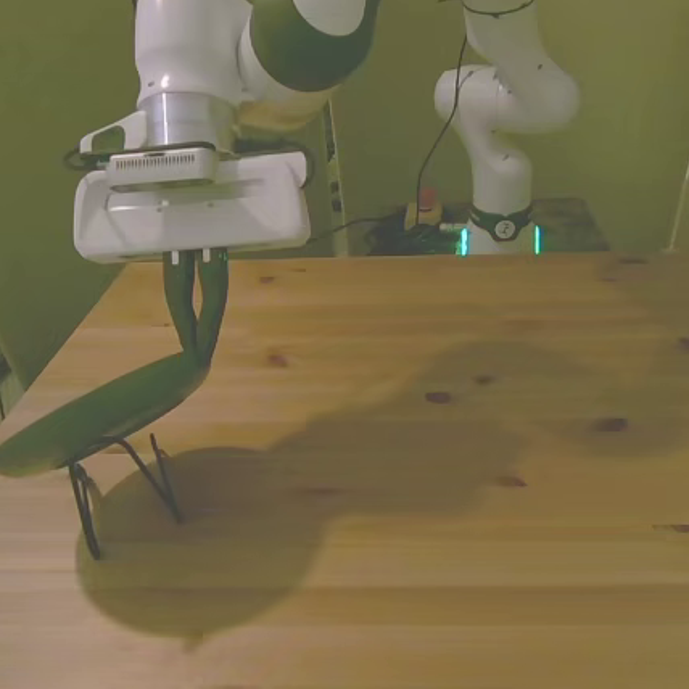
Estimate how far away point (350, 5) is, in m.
0.506
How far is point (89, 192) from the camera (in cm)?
53.7
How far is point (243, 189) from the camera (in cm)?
53.6
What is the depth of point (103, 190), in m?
0.540
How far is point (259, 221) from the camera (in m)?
0.529
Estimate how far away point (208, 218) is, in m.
0.532
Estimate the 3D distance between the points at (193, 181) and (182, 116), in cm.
5.3
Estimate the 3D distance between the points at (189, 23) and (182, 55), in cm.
2.8
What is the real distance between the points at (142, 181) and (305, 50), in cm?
17.9
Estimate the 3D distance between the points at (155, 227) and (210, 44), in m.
0.163
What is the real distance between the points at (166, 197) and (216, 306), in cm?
10.2
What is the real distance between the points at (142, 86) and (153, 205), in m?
0.101
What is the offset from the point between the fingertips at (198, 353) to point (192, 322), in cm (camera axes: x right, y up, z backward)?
-0.6, 2.6, -0.1
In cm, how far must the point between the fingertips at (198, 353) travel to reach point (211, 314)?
3.6
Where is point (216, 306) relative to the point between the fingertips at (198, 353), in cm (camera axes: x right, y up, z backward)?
1.4, 4.0, -0.3
